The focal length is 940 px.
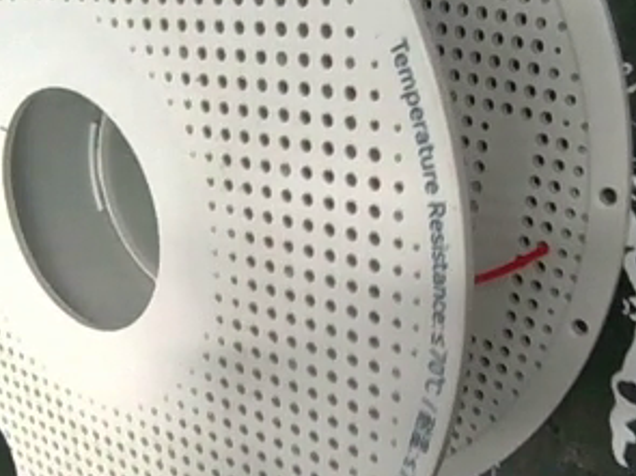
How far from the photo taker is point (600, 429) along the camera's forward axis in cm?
21.0

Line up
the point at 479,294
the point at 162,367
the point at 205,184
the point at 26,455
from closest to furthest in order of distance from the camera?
the point at 205,184, the point at 162,367, the point at 479,294, the point at 26,455

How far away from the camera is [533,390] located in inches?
8.50

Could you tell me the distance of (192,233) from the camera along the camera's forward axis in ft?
0.592

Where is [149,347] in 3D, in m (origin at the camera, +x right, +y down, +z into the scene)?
(-0.036, 0.024, 0.199)

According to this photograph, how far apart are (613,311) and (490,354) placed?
0.032 m

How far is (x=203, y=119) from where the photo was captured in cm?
17.0

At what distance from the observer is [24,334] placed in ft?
0.755

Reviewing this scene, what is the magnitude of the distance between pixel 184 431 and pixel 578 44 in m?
0.113

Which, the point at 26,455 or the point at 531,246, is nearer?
the point at 531,246

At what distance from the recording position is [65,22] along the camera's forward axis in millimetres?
188

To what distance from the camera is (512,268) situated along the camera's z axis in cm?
20.8

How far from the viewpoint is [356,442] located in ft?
0.545

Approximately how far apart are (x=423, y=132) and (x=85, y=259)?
11.3 centimetres

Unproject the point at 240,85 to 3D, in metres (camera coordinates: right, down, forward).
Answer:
(-0.013, -0.026, 0.163)

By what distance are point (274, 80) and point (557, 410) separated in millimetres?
108

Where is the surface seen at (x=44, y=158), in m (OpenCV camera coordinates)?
(-0.066, -0.019, 0.225)

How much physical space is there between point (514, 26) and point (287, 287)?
7.6 centimetres

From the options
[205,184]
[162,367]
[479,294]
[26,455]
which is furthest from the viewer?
[26,455]

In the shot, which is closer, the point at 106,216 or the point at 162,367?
the point at 162,367

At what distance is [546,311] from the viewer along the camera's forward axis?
20.9 cm
